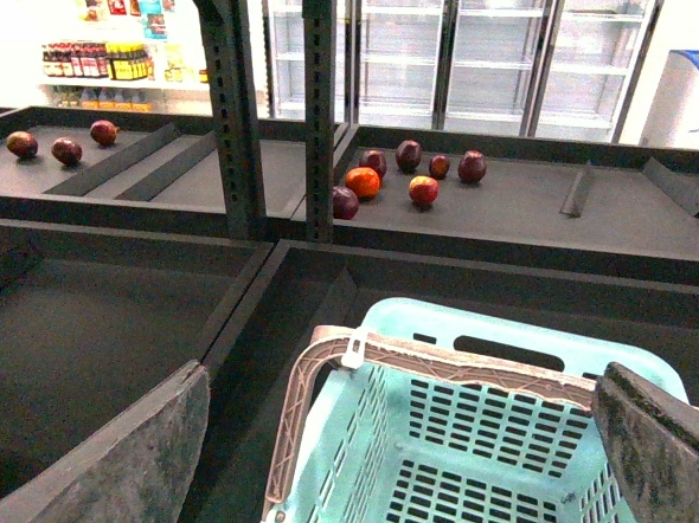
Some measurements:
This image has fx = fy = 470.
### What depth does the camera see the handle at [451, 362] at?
10.1 inches.

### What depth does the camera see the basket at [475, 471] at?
20.7 inches.

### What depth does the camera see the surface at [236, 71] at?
29.4 inches.

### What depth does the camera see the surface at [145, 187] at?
48.1 inches.

